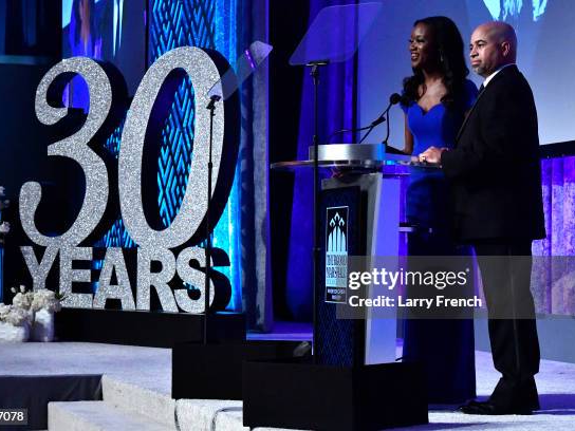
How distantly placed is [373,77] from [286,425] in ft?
27.5

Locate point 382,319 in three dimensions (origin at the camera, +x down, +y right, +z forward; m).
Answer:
(0.29, 0.26, 6.18)

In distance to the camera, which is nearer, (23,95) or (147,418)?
(147,418)

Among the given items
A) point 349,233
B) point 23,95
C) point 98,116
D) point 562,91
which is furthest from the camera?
point 23,95

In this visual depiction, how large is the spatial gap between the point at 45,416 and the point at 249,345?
215cm

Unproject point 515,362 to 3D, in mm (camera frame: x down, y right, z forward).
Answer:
(419, 647, 6311)

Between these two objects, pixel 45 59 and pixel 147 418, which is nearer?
pixel 147 418

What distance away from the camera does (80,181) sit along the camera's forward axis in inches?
750

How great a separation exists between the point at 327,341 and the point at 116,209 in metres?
7.24

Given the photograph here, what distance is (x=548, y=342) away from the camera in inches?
442

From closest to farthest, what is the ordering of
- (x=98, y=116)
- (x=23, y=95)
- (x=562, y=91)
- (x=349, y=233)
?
(x=349, y=233), (x=562, y=91), (x=98, y=116), (x=23, y=95)

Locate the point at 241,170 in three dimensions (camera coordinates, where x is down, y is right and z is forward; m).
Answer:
(-0.31, -0.32, 15.34)

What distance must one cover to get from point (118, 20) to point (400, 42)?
18.1 ft

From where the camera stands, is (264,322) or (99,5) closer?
(264,322)

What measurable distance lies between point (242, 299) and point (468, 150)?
909 centimetres

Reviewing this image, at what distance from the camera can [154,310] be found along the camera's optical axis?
12.7 m

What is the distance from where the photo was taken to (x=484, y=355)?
38.3 feet

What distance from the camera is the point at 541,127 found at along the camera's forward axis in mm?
10818

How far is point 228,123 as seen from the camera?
11.9m

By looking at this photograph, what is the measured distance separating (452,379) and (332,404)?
51.5 inches

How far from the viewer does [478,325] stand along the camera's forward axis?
12239 millimetres

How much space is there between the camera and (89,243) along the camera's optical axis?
13315 millimetres

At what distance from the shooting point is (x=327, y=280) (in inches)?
243
